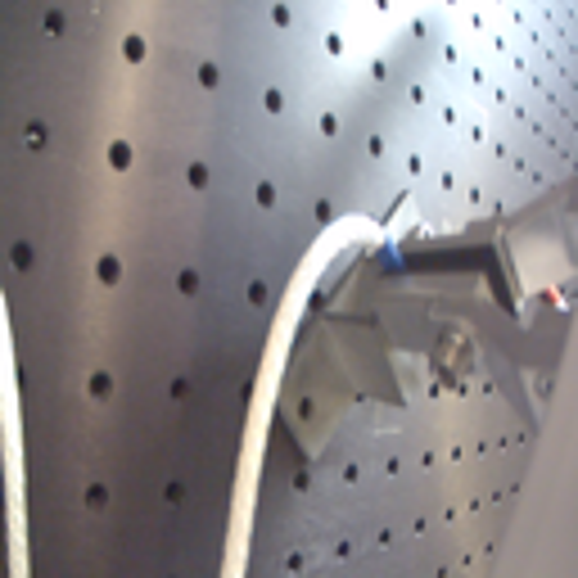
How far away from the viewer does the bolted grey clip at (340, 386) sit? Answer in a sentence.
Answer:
The estimated depth of the bolted grey clip at (340, 386) from the camera is 6.8 inches.
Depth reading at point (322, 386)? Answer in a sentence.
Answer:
Relative to the camera, point (322, 386) sits at a depth of 6.6 inches.
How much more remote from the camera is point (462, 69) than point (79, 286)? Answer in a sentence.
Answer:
The front-to-back separation from point (79, 286) back to point (462, 69) is 3.9 inches.
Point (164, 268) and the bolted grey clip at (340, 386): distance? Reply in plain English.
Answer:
Straight-line distance, point (164, 268) to the bolted grey clip at (340, 386): 2.9 inches.
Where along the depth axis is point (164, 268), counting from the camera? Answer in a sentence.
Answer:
Point (164, 268) sits 5.3 inches from the camera.
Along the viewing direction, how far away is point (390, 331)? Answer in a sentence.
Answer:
The distance between the lens and point (390, 331) is 5.2 inches.
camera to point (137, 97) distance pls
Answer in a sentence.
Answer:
In camera coordinates, point (137, 97) has a depth of 5.0 inches.
